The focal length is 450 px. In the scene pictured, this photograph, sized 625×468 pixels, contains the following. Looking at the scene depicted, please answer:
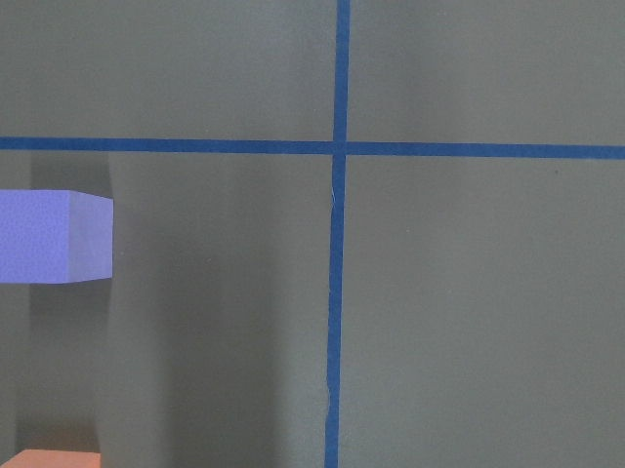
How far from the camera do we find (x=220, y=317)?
34.8 centimetres

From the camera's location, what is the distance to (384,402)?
345 mm

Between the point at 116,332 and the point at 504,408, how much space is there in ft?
0.996

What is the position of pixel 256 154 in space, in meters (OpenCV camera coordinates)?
(-0.044, -0.060, 0.349)

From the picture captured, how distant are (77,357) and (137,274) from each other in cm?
8.0

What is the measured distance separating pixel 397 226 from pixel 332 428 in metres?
0.163

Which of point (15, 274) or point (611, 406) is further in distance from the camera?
point (611, 406)

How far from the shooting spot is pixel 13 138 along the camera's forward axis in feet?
1.160

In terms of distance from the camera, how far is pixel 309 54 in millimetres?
349

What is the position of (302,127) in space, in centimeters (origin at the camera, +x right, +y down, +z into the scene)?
(-0.8, -8.1, 34.8)

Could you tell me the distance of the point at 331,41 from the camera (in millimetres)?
348

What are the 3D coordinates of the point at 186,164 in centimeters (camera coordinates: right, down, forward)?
(-9.8, -5.3, 35.0)

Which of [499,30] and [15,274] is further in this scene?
[499,30]

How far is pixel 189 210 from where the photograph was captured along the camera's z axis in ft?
1.147

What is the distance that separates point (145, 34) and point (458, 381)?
0.362 meters

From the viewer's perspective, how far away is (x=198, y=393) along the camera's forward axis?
13.69 inches

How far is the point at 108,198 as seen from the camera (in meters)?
0.351

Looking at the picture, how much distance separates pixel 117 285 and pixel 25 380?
0.105 m

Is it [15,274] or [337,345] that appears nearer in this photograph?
[15,274]

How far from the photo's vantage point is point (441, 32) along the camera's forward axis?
0.346m

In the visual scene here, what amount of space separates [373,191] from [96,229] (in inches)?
8.13
